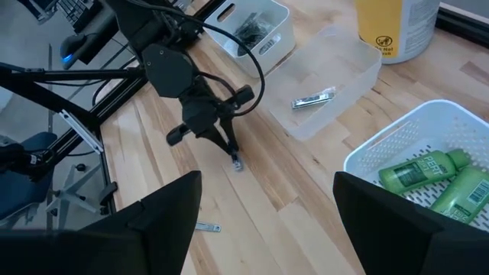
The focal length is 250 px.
width of the bottle at (433, 167)? Measure in cm. No need to be exact.
About 3 cm.
